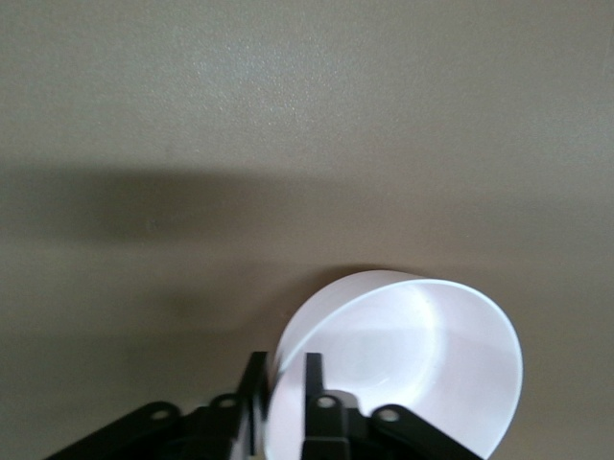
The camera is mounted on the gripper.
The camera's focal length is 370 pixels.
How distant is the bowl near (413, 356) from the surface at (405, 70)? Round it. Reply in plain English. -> The direct distance between the surface at (405, 70) and the bowl near (413, 356) works out to 14 centimetres.
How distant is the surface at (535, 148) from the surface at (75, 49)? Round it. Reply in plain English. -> The direct distance between the surface at (75, 49) and the surface at (535, 148) works out to 21 centimetres.
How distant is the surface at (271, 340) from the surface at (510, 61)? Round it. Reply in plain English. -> The direct distance between the surface at (510, 61) and the surface at (271, 340) works out to 18 centimetres.
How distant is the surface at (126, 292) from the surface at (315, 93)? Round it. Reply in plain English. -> The direct distance between the surface at (315, 93) and the surface at (126, 292) works out to 12 centimetres.
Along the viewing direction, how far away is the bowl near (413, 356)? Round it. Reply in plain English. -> Relative to the camera, the bowl near (413, 356) sits at a depth of 19 centimetres.
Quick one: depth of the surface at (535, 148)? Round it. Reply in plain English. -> Measured from the camera, the surface at (535, 148) is 19 centimetres away.
